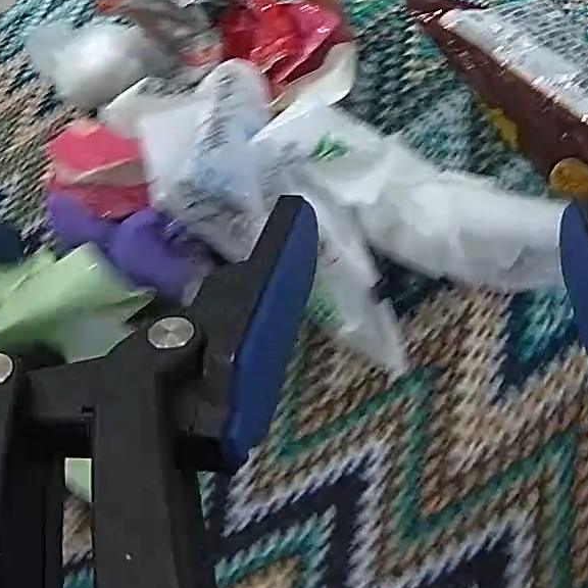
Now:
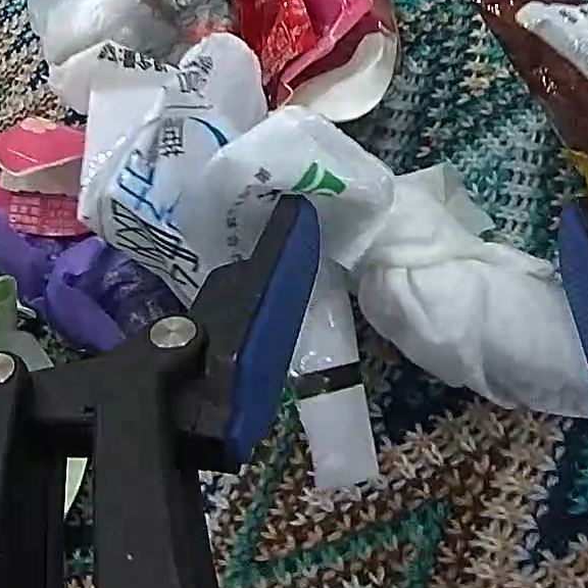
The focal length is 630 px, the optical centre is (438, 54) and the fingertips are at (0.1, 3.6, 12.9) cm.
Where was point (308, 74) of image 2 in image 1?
[292, 77]
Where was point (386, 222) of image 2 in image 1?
[381, 165]
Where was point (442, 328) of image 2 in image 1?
[431, 223]
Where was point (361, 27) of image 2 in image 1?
[331, 39]
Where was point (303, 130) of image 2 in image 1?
[312, 113]
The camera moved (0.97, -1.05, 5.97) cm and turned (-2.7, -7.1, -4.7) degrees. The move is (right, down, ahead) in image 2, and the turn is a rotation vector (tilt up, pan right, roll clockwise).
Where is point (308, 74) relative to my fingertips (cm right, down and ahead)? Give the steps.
Match in image 1: (292, 77)
Lens distortion: small
With the camera's turn undone = (292, 77) rotated by (2.7, 7.1, 4.7) degrees = (372, 39)
Shift in x = 372 - 308 = 64 px
Pixels from centre = 372 - 438 = -66 px
Depth = (focal length · move right - pixels from centre · move ahead) / shift = (630 · 0.97 - (-66) · 5.97) / 64 = (611.1 - (-394.02)) / 64 = 1005.12 / 64 = 15.7 cm
Right of the camera = (x - centre x) · depth / focal length = (308 - 438) · 15.7 / 630 = -3.2 cm
Down from the camera = (y - centre y) · depth / focal length = (74 - 54) · 15.7 / 630 = 0.5 cm
Offset = (right, down, depth) - fingertips = (-3.2, 0.5, 15.7) - (0.1, 3.6, 12.9) = (-3.3, -3.1, 2.8) cm
Would closing now pinch that exact spot? no
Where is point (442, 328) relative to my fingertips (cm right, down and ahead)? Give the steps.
Match in image 1: (431, 223)
Lens distortion: large, but it has little effect on this depth
With the camera's turn undone = (431, 223) rotated by (2.7, 7.1, 4.7) degrees = (496, 194)
Shift in y = 194 - 328 = -134 px
Pixels from centre = 194 - 54 = 140 px
Depth = (focal length · move down - pixels from centre · move ahead) / shift = (630 · (-1.05) - 140 · 5.97) / (-134) = (-661.5 - 835.8) / (-134) = -1497.3 / (-134) = 11.2 cm
Right of the camera ≈ 0.1 cm
Down from the camera ≈ 5.2 cm
Offset = (right, down, depth) - fingertips = (0.1, 5.2, 11.2) - (0.1, 3.6, 12.9) = (0.0, 1.6, -1.7) cm
Would closing now pinch that exact spot? maybe
